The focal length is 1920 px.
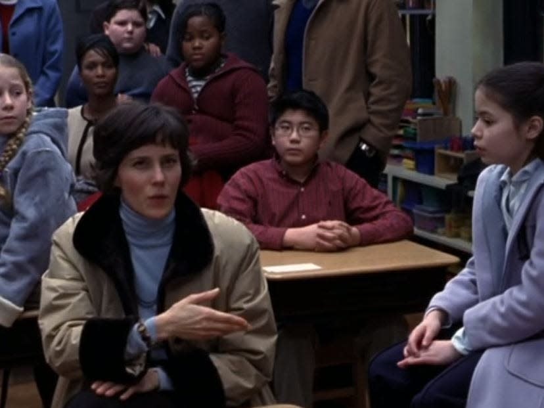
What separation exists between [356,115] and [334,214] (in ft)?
2.52

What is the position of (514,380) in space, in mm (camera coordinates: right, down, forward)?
(527, 384, 4186)

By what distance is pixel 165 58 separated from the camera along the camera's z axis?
787 cm

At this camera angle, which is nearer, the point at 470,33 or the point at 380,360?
the point at 380,360

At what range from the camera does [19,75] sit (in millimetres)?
5129

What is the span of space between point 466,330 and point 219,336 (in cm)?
62

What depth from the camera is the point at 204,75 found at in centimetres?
707

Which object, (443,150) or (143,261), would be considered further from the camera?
(443,150)

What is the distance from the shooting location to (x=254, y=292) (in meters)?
4.36

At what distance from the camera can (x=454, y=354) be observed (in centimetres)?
446

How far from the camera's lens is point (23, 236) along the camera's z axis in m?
5.06

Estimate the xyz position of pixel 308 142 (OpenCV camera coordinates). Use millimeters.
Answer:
(117, -197, 6187)

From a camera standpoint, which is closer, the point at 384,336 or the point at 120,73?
the point at 384,336

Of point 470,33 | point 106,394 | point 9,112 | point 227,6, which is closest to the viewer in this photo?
point 106,394

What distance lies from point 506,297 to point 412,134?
5.63m

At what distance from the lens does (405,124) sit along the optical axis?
10094 millimetres

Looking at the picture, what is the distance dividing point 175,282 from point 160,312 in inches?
3.0

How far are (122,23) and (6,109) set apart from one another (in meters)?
2.86

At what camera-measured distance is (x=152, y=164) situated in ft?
14.3

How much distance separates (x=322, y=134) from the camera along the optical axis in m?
6.27

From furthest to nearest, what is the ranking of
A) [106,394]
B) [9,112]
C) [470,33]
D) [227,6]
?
[470,33] > [227,6] > [9,112] > [106,394]

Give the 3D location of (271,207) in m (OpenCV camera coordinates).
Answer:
(0.00, 0.01, 6.09)

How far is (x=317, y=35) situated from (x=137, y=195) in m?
2.70
